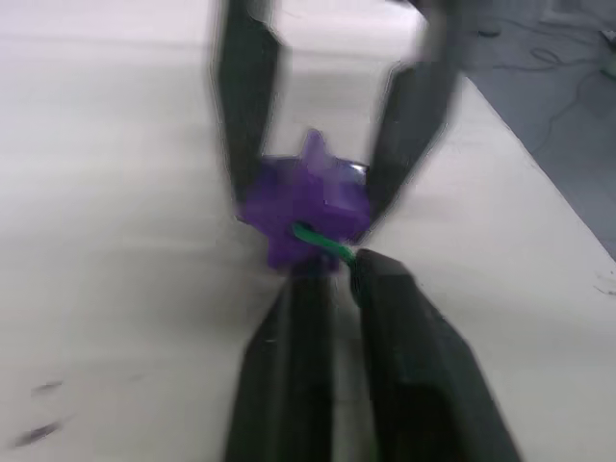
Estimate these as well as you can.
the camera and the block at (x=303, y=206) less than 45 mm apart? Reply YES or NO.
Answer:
NO.
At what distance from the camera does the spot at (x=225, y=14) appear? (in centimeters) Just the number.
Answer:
9.0
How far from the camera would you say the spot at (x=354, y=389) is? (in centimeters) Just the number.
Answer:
8.6
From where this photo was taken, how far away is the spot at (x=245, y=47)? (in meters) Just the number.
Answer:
0.092
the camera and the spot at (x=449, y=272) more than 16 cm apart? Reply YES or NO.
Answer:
NO.
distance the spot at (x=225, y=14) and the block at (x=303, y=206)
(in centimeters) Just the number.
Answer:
4.9
